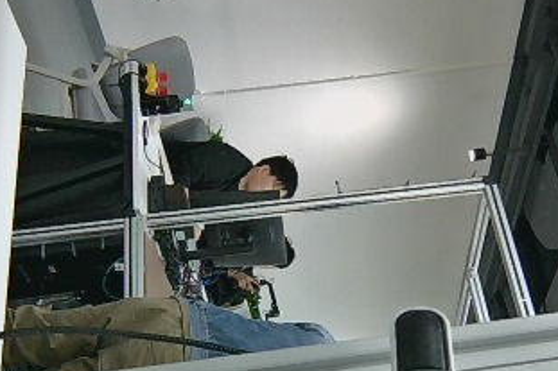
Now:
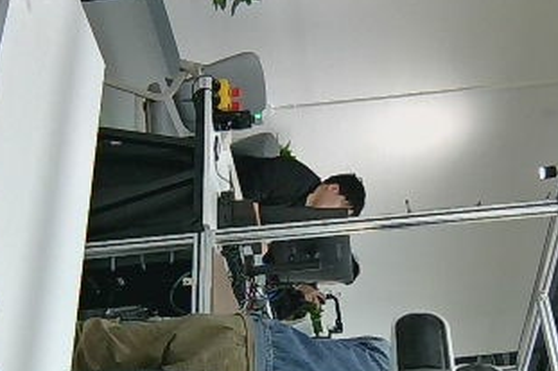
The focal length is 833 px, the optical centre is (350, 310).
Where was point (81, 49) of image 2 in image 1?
[2, 31]
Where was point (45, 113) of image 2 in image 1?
out of view
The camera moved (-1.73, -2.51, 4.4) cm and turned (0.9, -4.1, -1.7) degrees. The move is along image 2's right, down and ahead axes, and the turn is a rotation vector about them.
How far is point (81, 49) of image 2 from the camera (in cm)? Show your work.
In image 1: (2, 31)
Lens distortion: small
Without the rotation = (2, 31) rotated by (-0.9, 4.1, 1.7) degrees = (80, 44)
Disparity in y = 44 − 49 = -5 px, too small to triangulate
Depth by eye ≈ 146.9 cm
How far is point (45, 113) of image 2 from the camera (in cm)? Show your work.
In image 1: out of view, so can't triangulate
Depth by eye ≈ 126.0 cm
